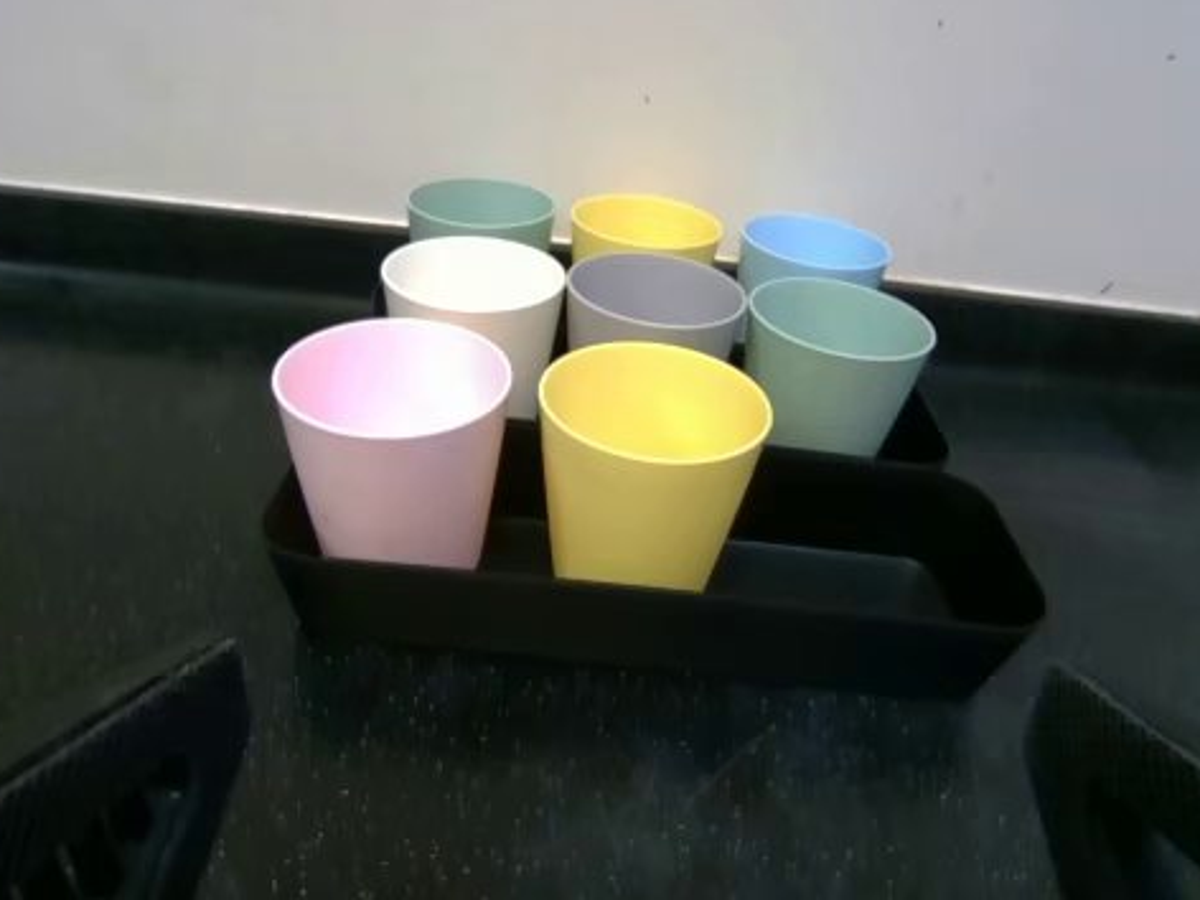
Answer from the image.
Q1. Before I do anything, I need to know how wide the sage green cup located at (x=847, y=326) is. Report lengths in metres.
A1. About 0.065 metres, judging by the image.

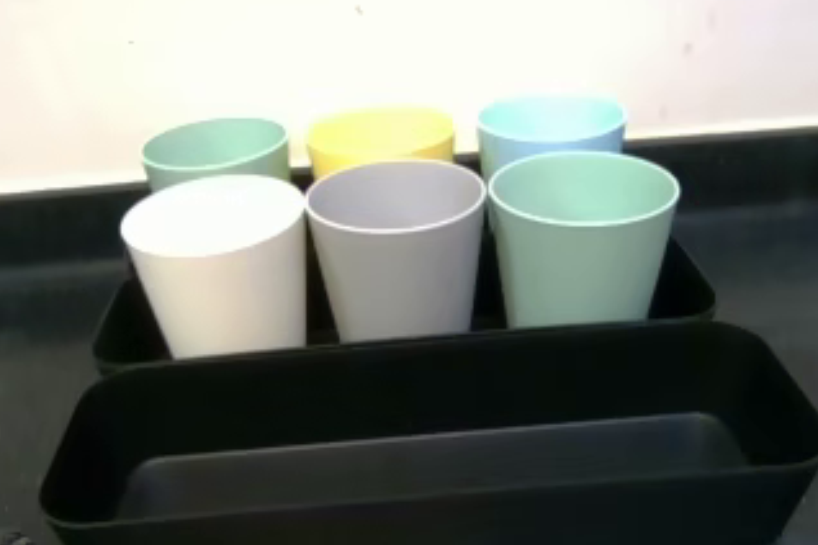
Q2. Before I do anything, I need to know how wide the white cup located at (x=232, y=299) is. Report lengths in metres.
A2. About 0.065 metres, judging by the image.

